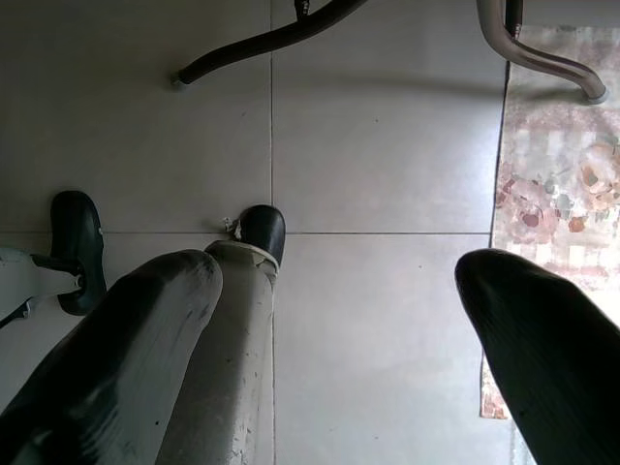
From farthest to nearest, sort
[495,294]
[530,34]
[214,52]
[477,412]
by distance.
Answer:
1. [477,412]
2. [530,34]
3. [214,52]
4. [495,294]

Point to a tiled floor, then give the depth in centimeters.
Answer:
[387, 125], 59.9 centimeters

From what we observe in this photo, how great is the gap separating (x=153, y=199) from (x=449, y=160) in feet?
1.528

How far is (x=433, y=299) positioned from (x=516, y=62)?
0.365 m

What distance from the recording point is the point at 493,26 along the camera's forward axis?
37.7 cm

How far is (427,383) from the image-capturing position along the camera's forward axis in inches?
25.95

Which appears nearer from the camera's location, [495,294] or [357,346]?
[495,294]

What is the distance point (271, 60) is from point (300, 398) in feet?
1.783

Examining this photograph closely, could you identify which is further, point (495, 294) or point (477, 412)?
point (477, 412)

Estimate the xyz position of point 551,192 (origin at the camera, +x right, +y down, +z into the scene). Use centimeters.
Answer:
(38.5, -6.1, 62.5)

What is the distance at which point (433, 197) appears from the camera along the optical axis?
620mm

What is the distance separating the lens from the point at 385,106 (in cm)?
59.4

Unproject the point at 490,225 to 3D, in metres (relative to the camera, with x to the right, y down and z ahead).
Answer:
(0.289, -0.008, 0.630)

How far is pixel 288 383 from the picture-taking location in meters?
0.659

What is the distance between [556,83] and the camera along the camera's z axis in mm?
598

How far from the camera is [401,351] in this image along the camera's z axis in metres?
0.652

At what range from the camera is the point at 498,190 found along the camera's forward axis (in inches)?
24.50

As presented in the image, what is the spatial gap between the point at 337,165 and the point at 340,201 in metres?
0.057
